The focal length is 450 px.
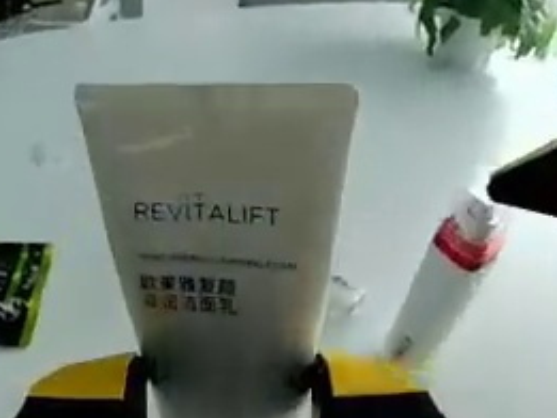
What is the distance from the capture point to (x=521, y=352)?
1.124 ft

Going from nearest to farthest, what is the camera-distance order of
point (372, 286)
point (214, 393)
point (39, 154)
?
1. point (214, 393)
2. point (372, 286)
3. point (39, 154)

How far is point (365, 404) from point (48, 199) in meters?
0.44

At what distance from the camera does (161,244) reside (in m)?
0.09

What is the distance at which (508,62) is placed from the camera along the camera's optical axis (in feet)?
3.46

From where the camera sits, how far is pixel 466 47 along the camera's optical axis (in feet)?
2.90

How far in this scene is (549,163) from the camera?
14.3cm

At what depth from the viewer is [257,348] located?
10.1cm

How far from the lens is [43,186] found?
0.46m

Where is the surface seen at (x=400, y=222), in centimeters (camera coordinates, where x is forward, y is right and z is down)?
(47.7, 13.1, 1.7)

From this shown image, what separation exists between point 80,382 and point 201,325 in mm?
33

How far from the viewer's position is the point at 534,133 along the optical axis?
0.70 m

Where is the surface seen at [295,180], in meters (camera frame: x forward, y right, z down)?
(0.087, 0.003, -0.005)

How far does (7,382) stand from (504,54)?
1298 mm

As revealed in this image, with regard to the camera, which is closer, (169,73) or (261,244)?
(261,244)

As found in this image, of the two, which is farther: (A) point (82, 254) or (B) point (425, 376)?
(A) point (82, 254)

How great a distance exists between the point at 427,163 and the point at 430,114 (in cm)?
16.7

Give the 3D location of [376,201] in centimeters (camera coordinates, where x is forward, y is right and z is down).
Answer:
(50.3, 11.1, -0.7)

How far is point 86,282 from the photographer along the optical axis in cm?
36.2

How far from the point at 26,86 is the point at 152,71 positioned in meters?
0.23

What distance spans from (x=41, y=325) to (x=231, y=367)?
0.28 m

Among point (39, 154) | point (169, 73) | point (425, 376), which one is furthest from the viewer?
point (169, 73)

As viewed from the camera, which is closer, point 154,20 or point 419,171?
point 419,171
